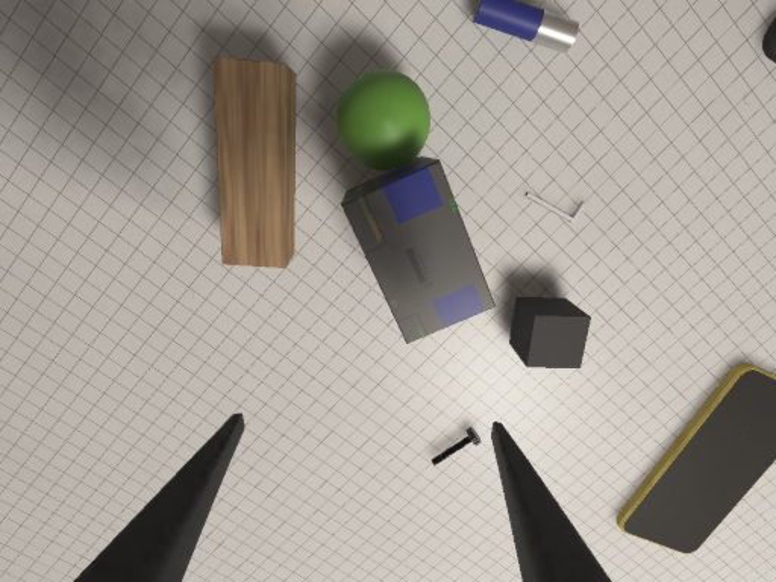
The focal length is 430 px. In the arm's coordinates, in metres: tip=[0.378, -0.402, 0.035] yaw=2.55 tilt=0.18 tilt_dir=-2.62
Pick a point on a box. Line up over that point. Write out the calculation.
Box: at (419, 247)
Going straight down, the gripper lands at: (365, 308)
Gap right in the picture ≈ 0.023 m
Gap up in the picture ≈ 0.053 m
Picture right, in the arm's axes = (cos(yaw), sin(yaw)) = (cos(2.55), sin(2.55)) = (-0.830, 0.558)
Picture up, in the arm's axes = (-sin(yaw), cos(yaw)) = (-0.558, -0.830)
Move = gap right × picture right + gap up × picture up = 0.023 × (-0.830, 0.558) + 0.053 × (-0.558, -0.830) = (-0.049, -0.031) m
New position = tip + move = (0.378, -0.402) + (-0.049, -0.031) = (0.329, -0.433) m
Distance to move = √((-0.049)² + (-0.031)²) = 0.058 m
Lined up before the move (within 0.02 m)? 0.058 ≥ 0.02, so no
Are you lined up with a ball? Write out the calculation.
Ball: at (384, 118)
Going straight down, the gripper lands at: (365, 308)
Gap right in the picture ≈ 0.007 m
Gap up in the picture ≈ 0.106 m
Picture right, in the arm's axes = (cos(yaw), sin(yaw)) = (cos(2.55), sin(2.55)) = (-0.830, 0.558)
Picture up, in the arm's axes = (-sin(yaw), cos(yaw)) = (-0.558, -0.830)
Move = gap right × picture right + gap up × picture up = 0.007 × (-0.830, 0.558) + 0.106 × (-0.558, -0.830) = (-0.065, -0.084) m
New position = tip + move = (0.378, -0.402) + (-0.065, -0.084) = (0.313, -0.486) m
Distance to move = √((-0.065)² + (-0.084)²) = 0.106 m
Lined up (within 0.02 m)? 0.106 ≥ 0.02, so no
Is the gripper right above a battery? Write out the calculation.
Battery: at (526, 23)
Going straight down, the gripper lands at: (365, 308)
Gap right in the picture ≈ 0.076 m
Gap up in the picture ≈ 0.152 m
Picture right, in the arm's axes = (cos(yaw), sin(yaw)) = (cos(2.55), sin(2.55)) = (-0.830, 0.558)
Picture up, in the arm's axes = (-sin(yaw), cos(yaw)) = (-0.558, -0.830)
Move = gap right × picture right + gap up × picture up = 0.076 × (-0.830, 0.558) + 0.152 × (-0.558, -0.830) = (-0.148, -0.084) m
New position = tip + move = (0.378, -0.402) + (-0.148, -0.084) = (0.230, -0.486) m
Distance to move = √((-0.148)² + (-0.084)²) = 0.170 m
Lined up (within 0.02 m)? 0.170 ≥ 0.02, so no
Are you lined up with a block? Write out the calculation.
Block: at (255, 161)
Going straight down, the gripper lands at: (365, 308)
Gap right in the picture ≈ -0.053 m
Gap up in the picture ≈ 0.086 m
Picture right, in the arm's axes = (cos(yaw), sin(yaw)) = (cos(2.55), sin(2.55)) = (-0.830, 0.558)
Picture up, in the arm's axes = (-sin(yaw), cos(yaw)) = (-0.558, -0.830)
Move = gap right × picture right + gap up × picture up = -0.053 × (-0.830, 0.558) + 0.086 × (-0.558, -0.830) = (-0.004, -0.101) m
New position = tip + move = (0.378, -0.402) + (-0.004, -0.101) = (0.374, -0.503) m
Distance to move = √((-0.004)² + (-0.101)²) = 0.101 m
Lined up (within 0.02 m)? 0.101 ≥ 0.02, so no
